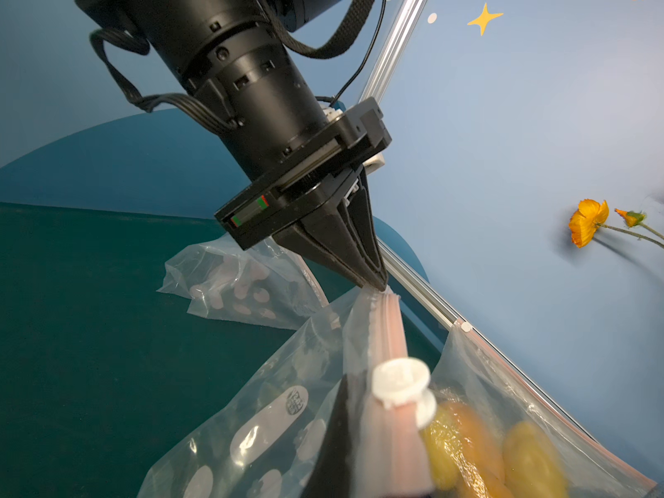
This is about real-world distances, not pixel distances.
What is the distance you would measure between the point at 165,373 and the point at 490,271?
0.511 m

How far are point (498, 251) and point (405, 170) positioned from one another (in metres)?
0.267

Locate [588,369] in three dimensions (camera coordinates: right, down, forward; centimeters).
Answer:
(38.6, 16.9, 39.8)

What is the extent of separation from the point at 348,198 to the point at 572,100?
1.625ft

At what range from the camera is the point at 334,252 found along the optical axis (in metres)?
0.162

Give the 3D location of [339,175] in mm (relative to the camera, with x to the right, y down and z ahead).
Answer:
(5, -39, 156)

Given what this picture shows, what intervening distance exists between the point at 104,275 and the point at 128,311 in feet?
0.208

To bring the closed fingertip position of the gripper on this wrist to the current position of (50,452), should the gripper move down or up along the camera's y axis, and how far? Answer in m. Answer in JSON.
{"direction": "down", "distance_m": 0.090}

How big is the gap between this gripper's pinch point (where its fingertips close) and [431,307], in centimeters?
47.7

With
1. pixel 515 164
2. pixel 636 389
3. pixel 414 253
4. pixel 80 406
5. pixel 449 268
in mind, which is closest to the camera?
pixel 80 406

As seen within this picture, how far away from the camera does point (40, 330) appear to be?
0.285 meters

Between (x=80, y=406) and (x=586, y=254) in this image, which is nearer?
(x=80, y=406)

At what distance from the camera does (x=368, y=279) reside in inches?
6.74

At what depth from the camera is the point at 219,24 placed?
135 millimetres

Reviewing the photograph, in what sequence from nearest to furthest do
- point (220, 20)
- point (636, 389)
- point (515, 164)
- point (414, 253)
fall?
point (220, 20)
point (636, 389)
point (515, 164)
point (414, 253)

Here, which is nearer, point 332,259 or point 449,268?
point 332,259

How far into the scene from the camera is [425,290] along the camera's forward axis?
1.779 feet

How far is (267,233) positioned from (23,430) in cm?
24.0

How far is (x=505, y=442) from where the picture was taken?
1.084ft

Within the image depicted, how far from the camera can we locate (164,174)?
50.8 centimetres

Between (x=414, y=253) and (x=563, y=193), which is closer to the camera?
(x=563, y=193)

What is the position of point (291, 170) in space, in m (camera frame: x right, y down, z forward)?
(-0.020, -0.037, 0.139)

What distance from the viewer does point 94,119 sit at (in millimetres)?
424

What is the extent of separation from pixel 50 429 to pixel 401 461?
0.296 m

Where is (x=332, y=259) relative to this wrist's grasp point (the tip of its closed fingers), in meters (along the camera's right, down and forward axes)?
(-0.007, -0.041, 0.070)

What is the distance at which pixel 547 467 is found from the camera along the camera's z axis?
0.972 ft

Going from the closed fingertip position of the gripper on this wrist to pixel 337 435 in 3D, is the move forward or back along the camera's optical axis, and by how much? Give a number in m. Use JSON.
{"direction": "back", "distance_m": 0.027}
